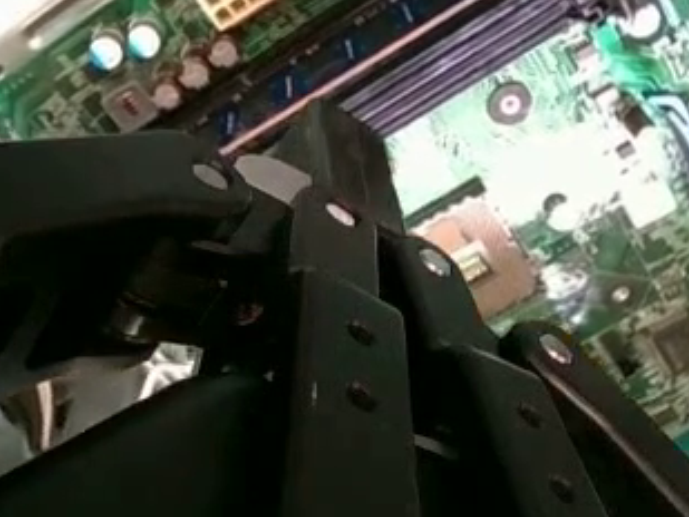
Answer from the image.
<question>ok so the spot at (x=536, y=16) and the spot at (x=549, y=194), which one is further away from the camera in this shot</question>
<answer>The spot at (x=549, y=194) is the farther one.</answer>
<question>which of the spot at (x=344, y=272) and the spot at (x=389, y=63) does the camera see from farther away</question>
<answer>It would be the spot at (x=389, y=63).</answer>
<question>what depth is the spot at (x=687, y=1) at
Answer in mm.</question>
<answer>223 millimetres, roughly.</answer>
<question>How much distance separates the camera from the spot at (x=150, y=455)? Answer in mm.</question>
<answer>75 millimetres from the camera.</answer>
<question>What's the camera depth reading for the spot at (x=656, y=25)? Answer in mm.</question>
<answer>About 224 millimetres from the camera.</answer>
